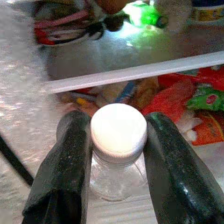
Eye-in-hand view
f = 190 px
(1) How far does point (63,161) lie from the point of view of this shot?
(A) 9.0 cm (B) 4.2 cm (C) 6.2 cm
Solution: (C) 6.2 cm
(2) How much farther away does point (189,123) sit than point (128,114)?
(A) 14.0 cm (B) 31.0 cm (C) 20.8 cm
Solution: (B) 31.0 cm
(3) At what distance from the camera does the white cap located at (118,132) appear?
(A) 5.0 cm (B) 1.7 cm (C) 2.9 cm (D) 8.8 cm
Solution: (D) 8.8 cm
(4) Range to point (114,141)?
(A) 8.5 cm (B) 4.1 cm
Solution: (A) 8.5 cm
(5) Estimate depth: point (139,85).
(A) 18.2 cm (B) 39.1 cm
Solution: (B) 39.1 cm
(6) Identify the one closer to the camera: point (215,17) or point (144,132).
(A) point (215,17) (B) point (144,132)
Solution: (B) point (144,132)
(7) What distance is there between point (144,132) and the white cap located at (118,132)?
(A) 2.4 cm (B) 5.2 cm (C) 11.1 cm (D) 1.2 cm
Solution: (D) 1.2 cm
